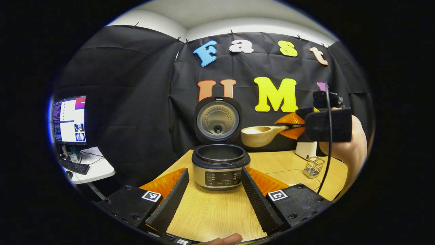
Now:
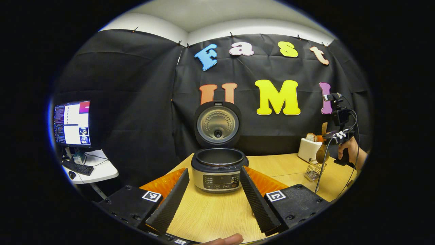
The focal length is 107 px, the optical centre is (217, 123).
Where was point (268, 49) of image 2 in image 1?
[268, 47]
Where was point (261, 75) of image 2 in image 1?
[260, 72]
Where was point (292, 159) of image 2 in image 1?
[289, 156]
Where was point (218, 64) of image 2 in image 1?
[217, 60]
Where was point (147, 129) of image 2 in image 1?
[143, 125]
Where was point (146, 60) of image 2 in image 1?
[144, 55]
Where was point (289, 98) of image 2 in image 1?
[287, 96]
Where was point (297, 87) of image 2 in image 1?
[295, 86]
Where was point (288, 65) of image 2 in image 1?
[287, 64]
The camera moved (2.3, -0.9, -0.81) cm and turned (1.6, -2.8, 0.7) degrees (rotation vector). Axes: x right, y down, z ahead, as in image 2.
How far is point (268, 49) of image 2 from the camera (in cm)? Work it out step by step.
Match in image 1: (268, 47)
Lens distortion: too large to triangulate
Depth: about 60.9 cm
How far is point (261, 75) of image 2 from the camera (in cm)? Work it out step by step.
Match in image 1: (260, 72)
Lens distortion: too large to triangulate
Depth: about 66.9 cm
